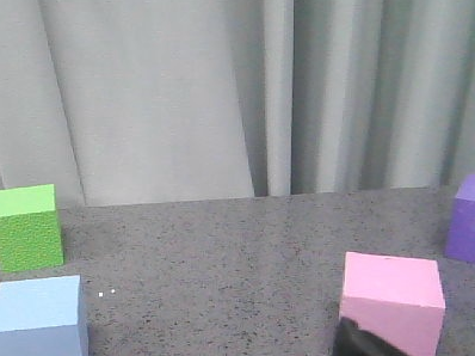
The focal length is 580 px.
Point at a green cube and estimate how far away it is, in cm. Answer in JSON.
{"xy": [25, 225], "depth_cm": 54.1}
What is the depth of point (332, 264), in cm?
53.9
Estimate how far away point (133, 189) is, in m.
0.682
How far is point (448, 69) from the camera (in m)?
0.630
